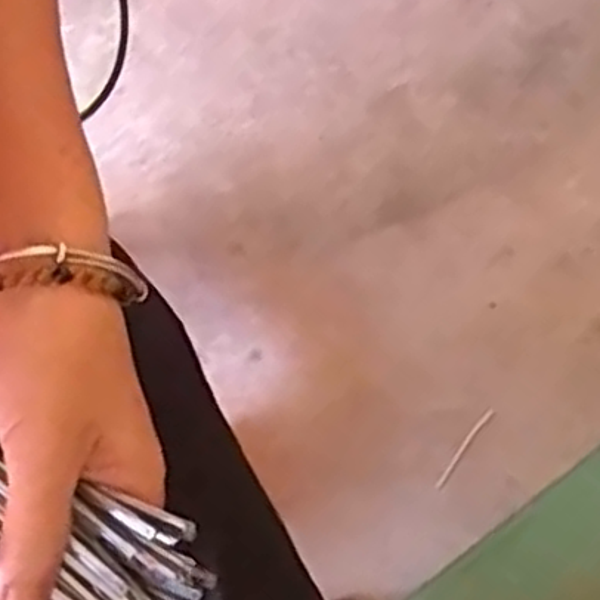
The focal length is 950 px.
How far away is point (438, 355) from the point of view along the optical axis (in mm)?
1052

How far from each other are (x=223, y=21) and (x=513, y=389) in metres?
0.572

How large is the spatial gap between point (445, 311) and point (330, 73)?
0.327m

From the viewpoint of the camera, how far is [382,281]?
1084 mm

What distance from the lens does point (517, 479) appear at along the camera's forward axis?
999 mm

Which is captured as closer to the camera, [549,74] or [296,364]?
[296,364]

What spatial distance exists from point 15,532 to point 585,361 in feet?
2.849

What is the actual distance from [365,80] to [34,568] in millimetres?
927

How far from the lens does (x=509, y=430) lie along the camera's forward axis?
1.023 metres

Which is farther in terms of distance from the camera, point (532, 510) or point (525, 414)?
point (525, 414)

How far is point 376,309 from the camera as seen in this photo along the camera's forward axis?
1.071 metres

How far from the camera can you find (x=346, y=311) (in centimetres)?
107.2

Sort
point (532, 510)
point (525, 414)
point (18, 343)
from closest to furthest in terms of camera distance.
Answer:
point (18, 343)
point (532, 510)
point (525, 414)

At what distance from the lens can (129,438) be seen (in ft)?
1.059

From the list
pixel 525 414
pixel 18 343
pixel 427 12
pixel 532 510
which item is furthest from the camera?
pixel 427 12

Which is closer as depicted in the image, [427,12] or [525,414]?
[525,414]

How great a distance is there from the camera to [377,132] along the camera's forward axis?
1.133 m

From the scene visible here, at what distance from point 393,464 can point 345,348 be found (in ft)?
0.453

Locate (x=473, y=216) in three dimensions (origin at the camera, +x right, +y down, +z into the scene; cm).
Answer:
(19.8, -9.6, 110.4)

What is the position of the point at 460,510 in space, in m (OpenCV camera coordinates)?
(0.162, 0.213, 0.978)

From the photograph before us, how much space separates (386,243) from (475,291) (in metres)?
0.114

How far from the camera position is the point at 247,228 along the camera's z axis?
1.108 metres

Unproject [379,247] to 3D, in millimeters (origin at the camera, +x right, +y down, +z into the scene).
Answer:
(90, -60, 1101)
